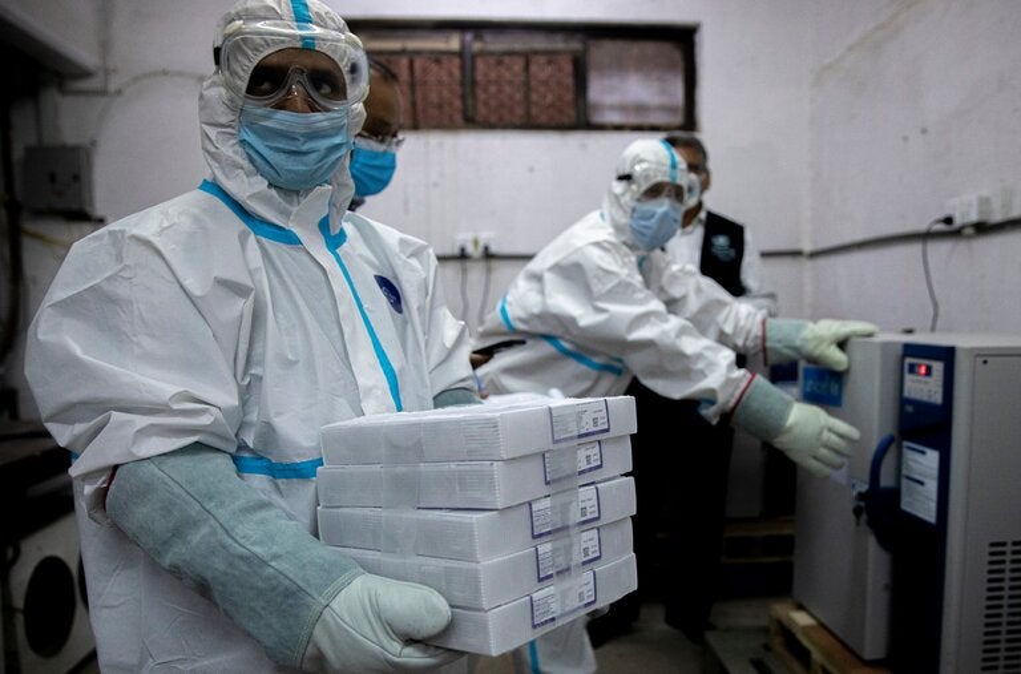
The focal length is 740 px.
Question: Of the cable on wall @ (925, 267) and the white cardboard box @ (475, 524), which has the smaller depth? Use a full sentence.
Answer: In this photo, of the cable on wall @ (925, 267) and the white cardboard box @ (475, 524), the one closer to the camera is the white cardboard box.

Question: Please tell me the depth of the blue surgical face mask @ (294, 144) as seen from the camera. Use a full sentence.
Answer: The camera depth at the blue surgical face mask @ (294, 144) is 34.2 inches.

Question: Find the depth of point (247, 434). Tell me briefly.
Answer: Point (247, 434) is at a depth of 31.9 inches.

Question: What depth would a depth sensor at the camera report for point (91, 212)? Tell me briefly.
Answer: The range from the camera to point (91, 212) is 91.5 inches.

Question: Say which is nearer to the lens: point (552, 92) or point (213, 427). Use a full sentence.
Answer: Weighing point (552, 92) against point (213, 427) for camera distance, the nearer is point (213, 427).

